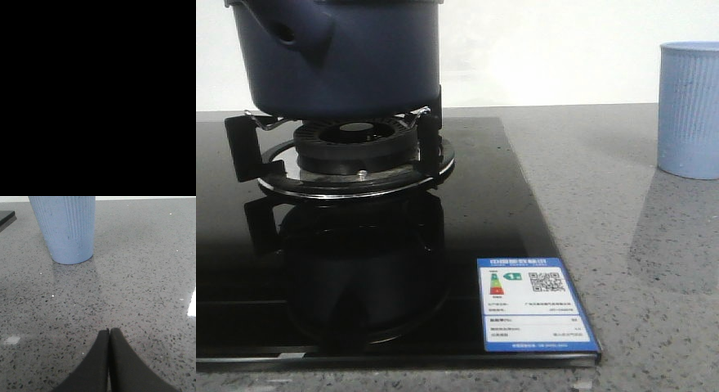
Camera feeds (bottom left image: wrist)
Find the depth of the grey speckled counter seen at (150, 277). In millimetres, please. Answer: 224 mm.
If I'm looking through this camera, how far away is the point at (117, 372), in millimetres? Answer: 73 mm.
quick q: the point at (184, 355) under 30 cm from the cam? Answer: Yes.
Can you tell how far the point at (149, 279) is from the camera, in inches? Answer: 8.7 in.
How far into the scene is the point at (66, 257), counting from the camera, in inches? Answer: 9.8 in.
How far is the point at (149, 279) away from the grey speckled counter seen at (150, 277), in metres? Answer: 0.004 m.
